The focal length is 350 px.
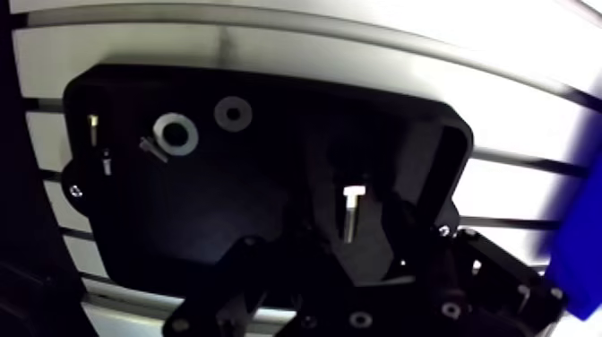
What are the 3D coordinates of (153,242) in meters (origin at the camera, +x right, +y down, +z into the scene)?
(-0.085, 0.044, 0.202)

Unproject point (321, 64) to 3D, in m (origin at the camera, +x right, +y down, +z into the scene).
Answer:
(0.015, -0.049, 0.149)

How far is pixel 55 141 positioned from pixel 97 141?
0.135 ft

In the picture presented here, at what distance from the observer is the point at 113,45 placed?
14.2 cm

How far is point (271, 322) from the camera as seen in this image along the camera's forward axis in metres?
0.260

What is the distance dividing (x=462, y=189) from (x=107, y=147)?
203mm

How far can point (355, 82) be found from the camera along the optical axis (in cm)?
15.4

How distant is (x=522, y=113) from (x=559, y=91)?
0.115 feet

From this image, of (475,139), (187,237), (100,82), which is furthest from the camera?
(187,237)

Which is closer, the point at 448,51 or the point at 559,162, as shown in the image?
the point at 448,51

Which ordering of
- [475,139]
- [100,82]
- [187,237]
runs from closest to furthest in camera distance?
1. [100,82]
2. [475,139]
3. [187,237]

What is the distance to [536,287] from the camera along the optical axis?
9.2 centimetres

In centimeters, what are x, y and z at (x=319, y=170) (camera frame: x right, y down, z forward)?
(1.6, -0.1, 17.4)

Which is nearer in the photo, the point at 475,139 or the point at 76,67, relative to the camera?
the point at 76,67

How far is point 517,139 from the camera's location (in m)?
0.168

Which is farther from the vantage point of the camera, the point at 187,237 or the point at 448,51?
the point at 187,237

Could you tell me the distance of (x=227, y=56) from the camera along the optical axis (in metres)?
0.147

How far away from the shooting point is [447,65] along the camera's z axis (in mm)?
147

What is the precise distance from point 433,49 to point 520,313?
0.122 metres

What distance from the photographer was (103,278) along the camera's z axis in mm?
241

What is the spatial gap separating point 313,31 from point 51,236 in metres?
0.218

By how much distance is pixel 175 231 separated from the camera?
19.7 centimetres

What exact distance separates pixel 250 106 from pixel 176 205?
0.074m
